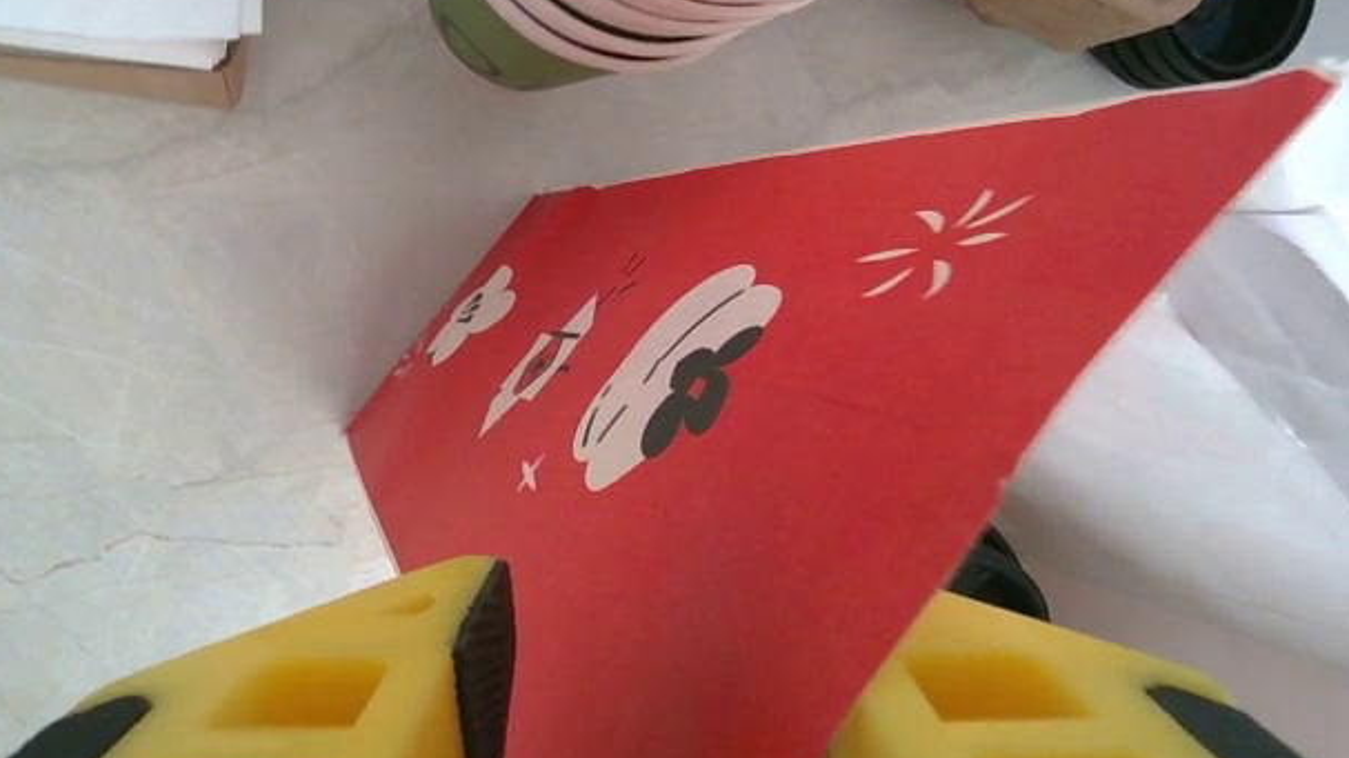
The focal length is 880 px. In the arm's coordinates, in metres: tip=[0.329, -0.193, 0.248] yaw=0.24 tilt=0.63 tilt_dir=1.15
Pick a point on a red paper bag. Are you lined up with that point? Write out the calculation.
Red paper bag: at (734, 401)
Spot straight below the gripper: (643, 602)
Gap right in the image: about 0.019 m
Gap up in the image: about 0.018 m
Image right, in the arm's axes = (cos(yaw), sin(yaw)) = (cos(0.24), sin(0.24)) = (0.971, 0.238)
Image up, in the arm's axes = (-sin(yaw), cos(yaw)) = (-0.238, 0.971)
Move = gap right * image right + gap up * image up = 0.019 * (0.971, 0.238) + 0.018 * (-0.238, 0.971) = (0.014, 0.022) m
New position = tip + move = (0.329, -0.193) + (0.014, 0.022) = (0.343, -0.171) m
Length of the move = sqrt(0.014^2 + 0.022^2) = 0.026 m
Lined up (within 0.02 m)? 0.026 >= 0.02, so no
